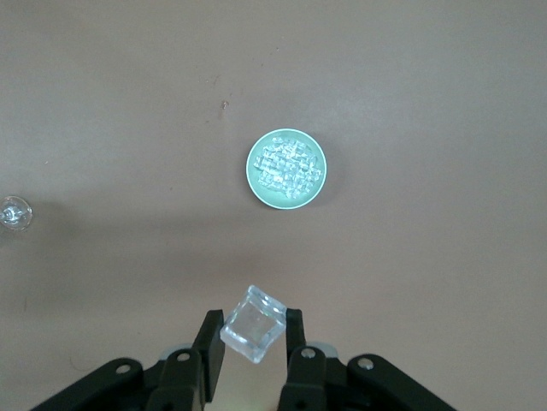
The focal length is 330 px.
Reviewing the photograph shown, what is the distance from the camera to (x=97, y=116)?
60.8cm

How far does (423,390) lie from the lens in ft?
0.311

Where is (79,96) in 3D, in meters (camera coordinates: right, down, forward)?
(-0.360, -0.203, 0.604)

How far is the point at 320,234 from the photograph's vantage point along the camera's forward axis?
62.3 centimetres

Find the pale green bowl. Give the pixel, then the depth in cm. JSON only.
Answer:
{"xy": [252, 172], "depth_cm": 57.6}

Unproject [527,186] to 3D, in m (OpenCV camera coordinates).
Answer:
(0.457, -0.037, 0.593)

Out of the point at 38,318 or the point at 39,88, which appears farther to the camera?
the point at 38,318

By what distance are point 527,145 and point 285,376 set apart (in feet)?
2.069

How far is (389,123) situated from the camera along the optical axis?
58.7cm

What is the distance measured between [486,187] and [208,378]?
633 mm

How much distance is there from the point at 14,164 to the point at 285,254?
548mm

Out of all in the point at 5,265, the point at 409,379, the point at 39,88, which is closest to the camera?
the point at 409,379

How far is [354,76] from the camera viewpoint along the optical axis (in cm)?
57.8

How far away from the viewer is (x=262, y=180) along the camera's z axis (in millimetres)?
587

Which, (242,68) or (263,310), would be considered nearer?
(263,310)

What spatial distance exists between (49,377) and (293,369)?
0.825m

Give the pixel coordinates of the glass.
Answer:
(15, 212)

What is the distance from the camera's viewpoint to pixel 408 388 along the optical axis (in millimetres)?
95

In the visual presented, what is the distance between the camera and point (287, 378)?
0.333ft
